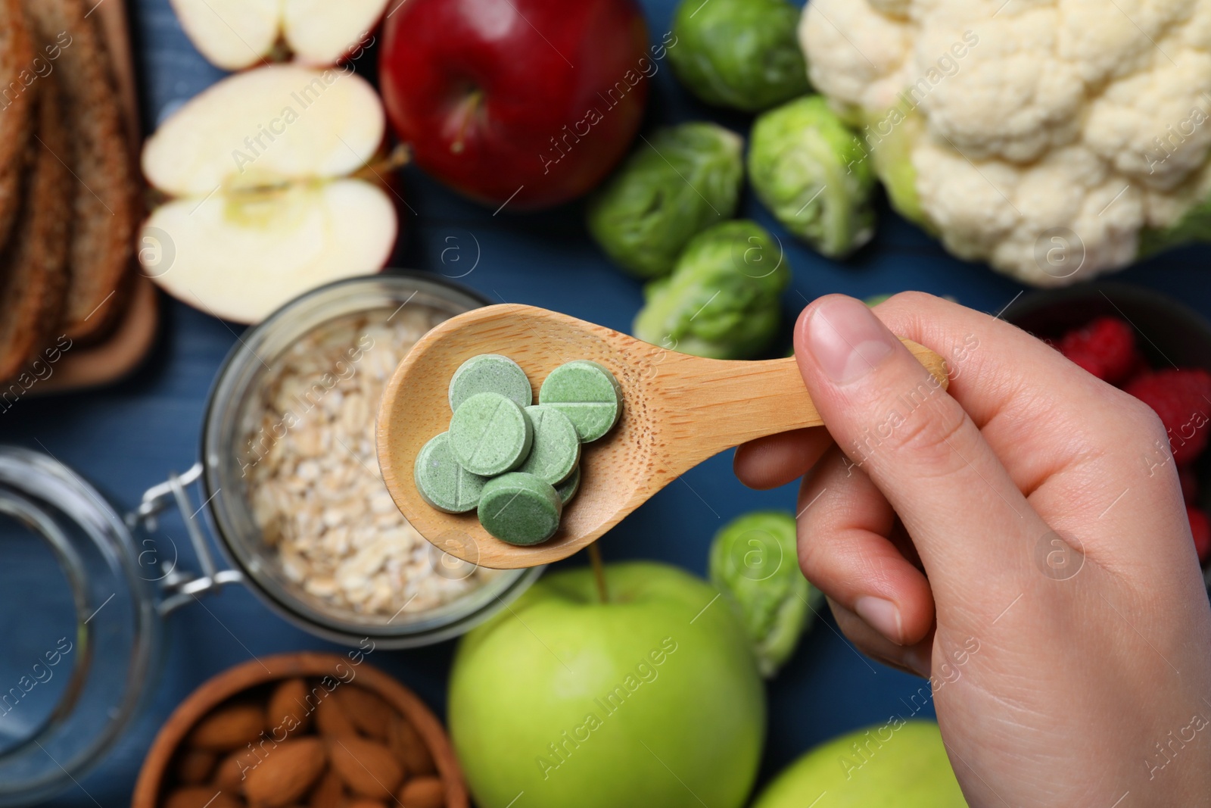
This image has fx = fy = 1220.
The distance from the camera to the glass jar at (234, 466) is 270 mm.
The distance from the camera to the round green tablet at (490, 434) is 209 mm.
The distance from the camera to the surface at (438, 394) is 219 mm.
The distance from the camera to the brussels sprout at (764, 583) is 283 mm.
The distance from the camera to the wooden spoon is 219 mm.
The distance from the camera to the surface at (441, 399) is 219 mm.
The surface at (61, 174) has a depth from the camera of 278 mm.
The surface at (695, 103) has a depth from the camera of 299 mm.
